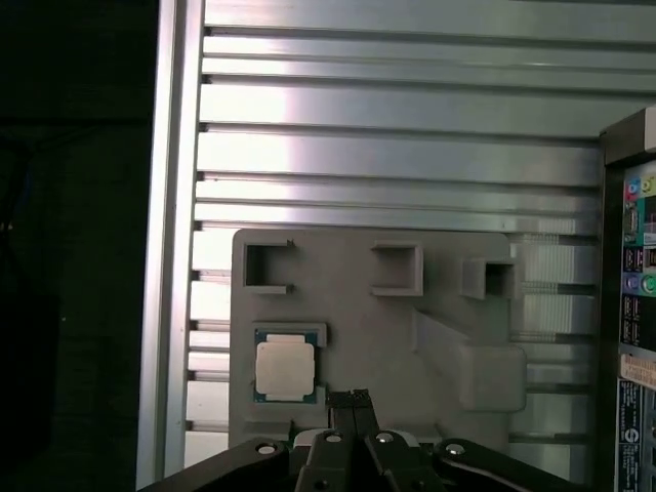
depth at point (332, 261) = 0.320 m
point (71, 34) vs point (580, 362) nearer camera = Point (580, 362)
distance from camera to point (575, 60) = 0.327 m
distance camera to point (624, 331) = 0.300 m
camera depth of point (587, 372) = 0.323 m
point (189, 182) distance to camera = 0.327 m
